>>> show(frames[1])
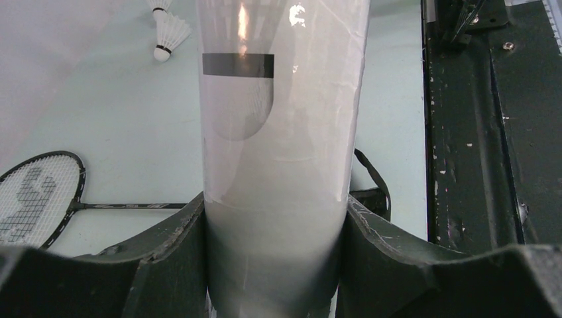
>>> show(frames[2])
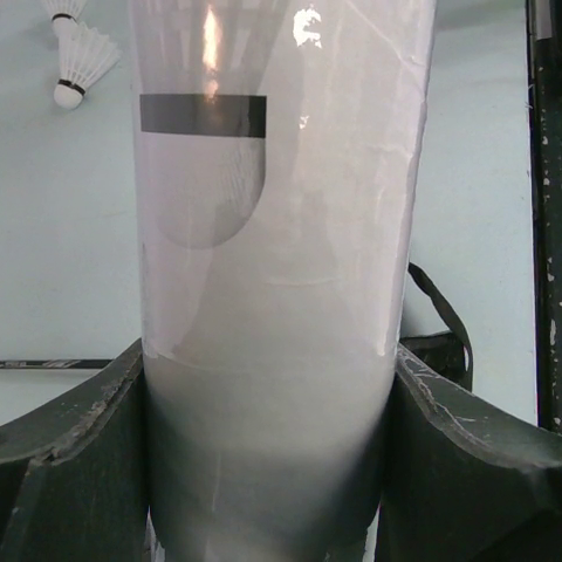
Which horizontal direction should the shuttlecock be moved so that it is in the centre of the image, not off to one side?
right
